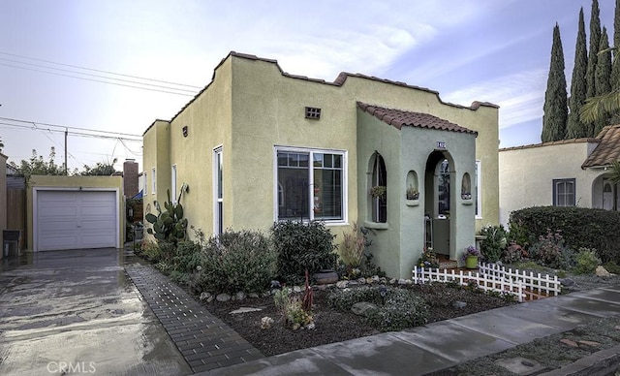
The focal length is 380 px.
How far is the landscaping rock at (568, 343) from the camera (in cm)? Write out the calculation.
Edges: (560, 339), (578, 346)
True size ≈ 22.8 cm
Size in the image = √((578 - 560)² + (346 - 339)²) = 19 px
Depth = focal length × true size / size in the image = 380 × 22.8 / 19 = 456.0 cm
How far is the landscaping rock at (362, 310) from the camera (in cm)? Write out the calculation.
Edges: (351, 306), (376, 311)
True size ≈ 38.4 cm
Size in the image = √((376 - 351)² + (311 - 306)²) = 25 px
Depth = focal length × true size / size in the image = 380 × 38.4 / 25 = 583.7 cm
